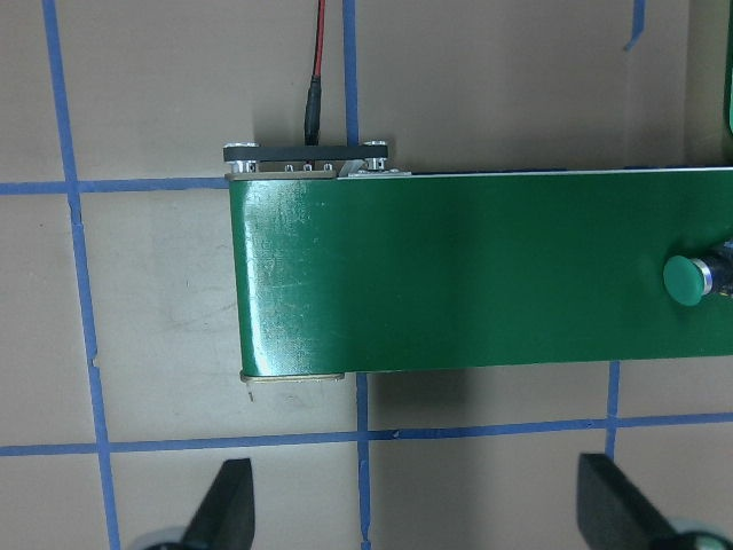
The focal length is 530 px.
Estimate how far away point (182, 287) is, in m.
0.47
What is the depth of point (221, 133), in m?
0.45
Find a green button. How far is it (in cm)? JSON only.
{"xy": [683, 275], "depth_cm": 40.2}
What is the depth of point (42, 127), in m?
0.44
